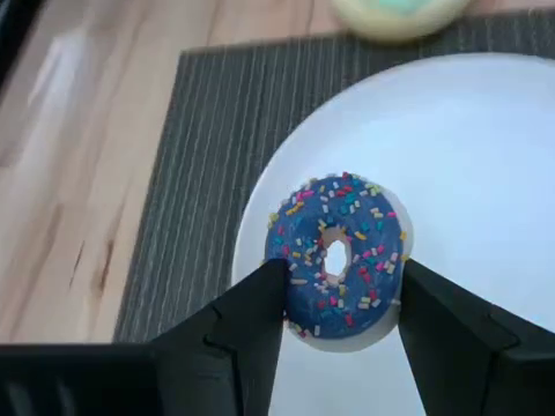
**Is the small blue sprinkled donut near 342,306's width under 9 cm?**
yes

**The small blue sprinkled donut near 342,306 and the white plate near 517,146: which of them is farther from the lens?**
the white plate

